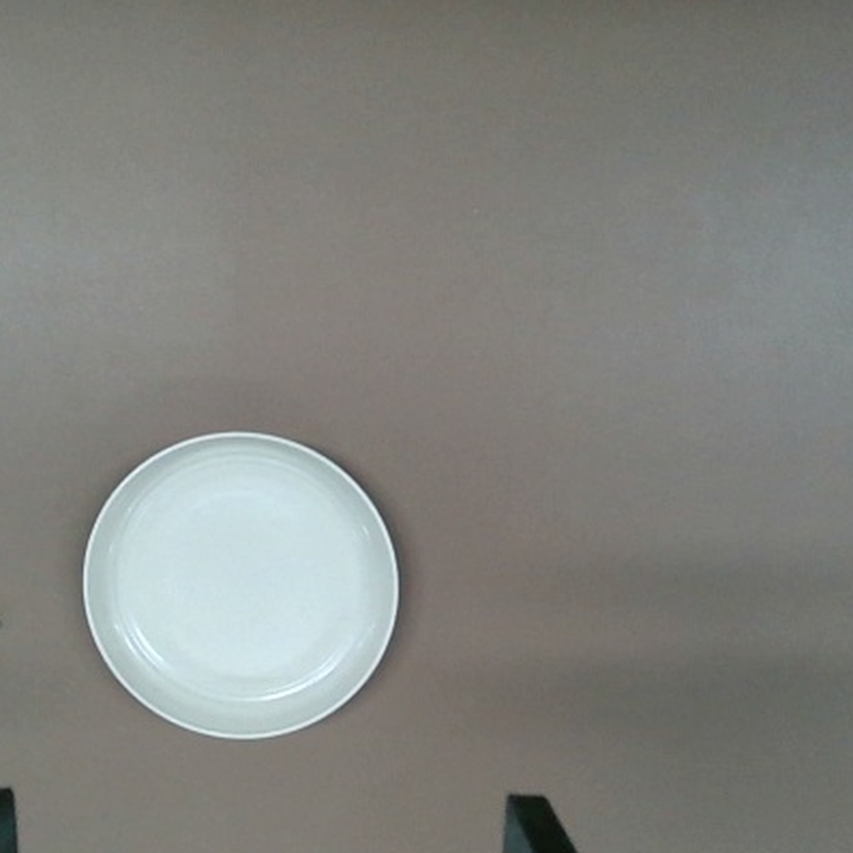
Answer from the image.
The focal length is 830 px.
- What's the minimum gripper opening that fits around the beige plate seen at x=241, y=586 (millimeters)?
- About 199mm.
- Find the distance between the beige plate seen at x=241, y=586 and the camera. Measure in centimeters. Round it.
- I'd estimate 54cm.
